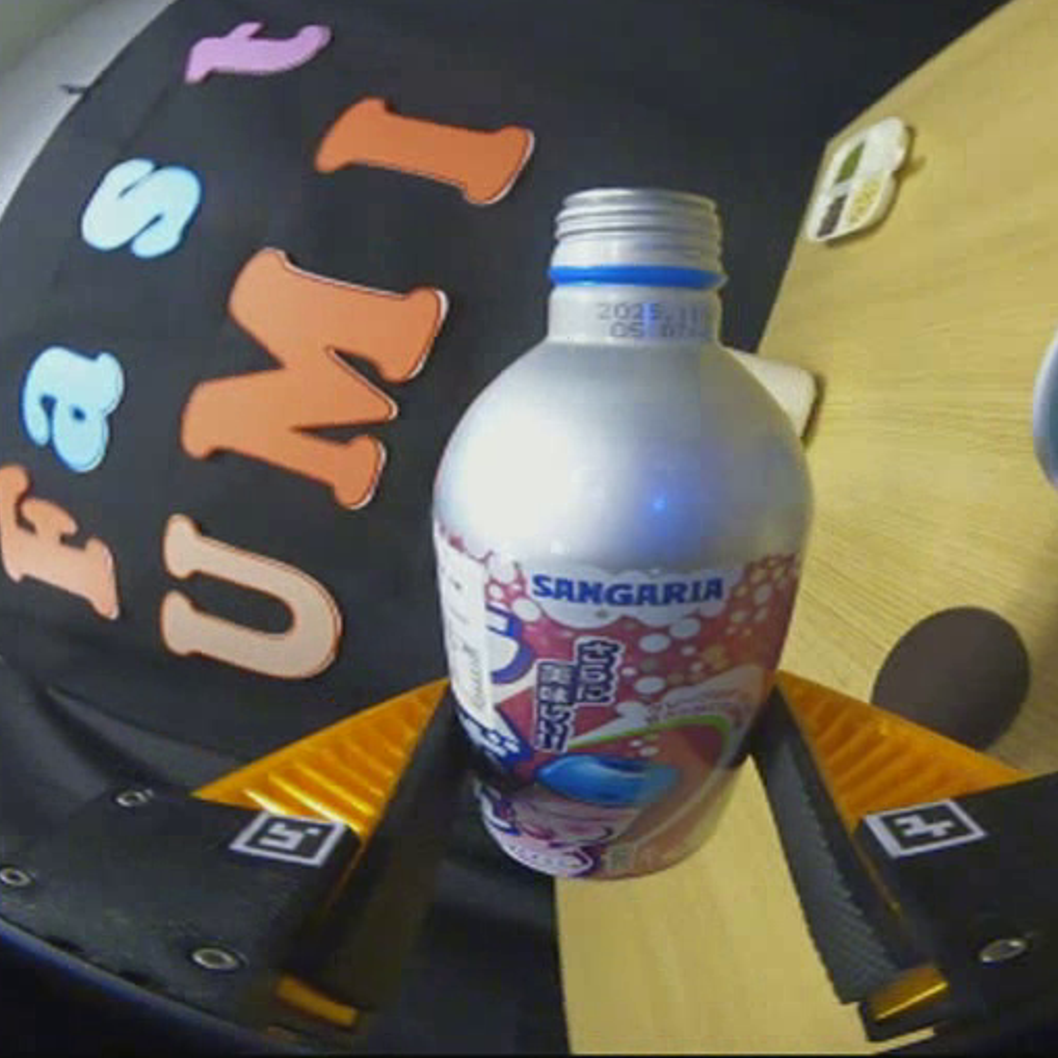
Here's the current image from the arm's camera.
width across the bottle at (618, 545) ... 5.8 cm
